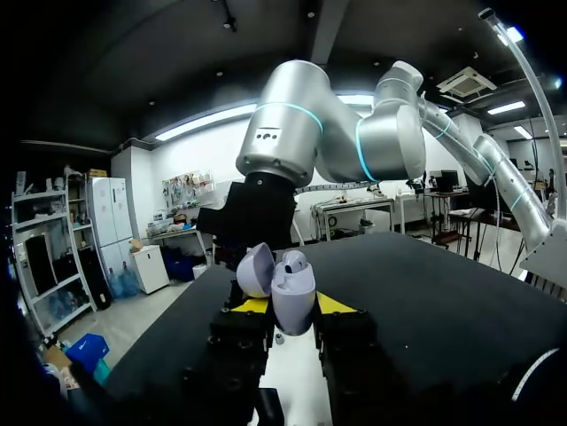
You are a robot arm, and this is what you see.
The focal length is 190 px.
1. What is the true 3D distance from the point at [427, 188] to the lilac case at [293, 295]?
347.2 cm
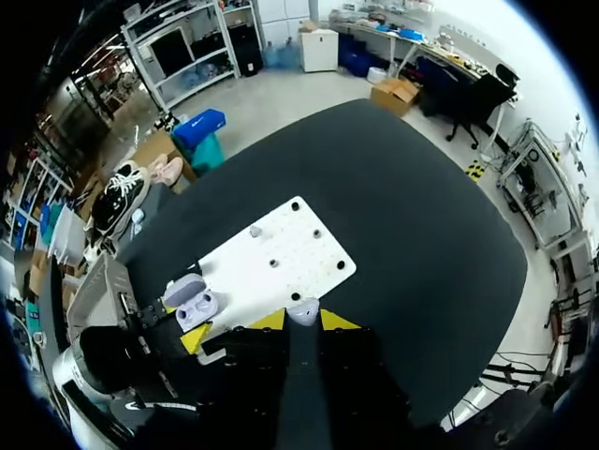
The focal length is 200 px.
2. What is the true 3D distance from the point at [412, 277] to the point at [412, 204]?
13.6 cm
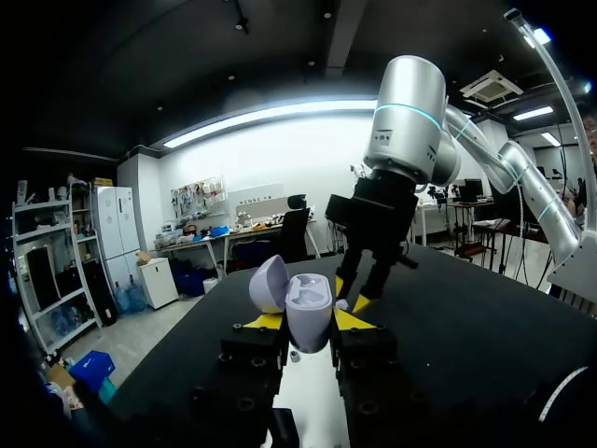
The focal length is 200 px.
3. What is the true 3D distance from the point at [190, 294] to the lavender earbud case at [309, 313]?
294.9 cm
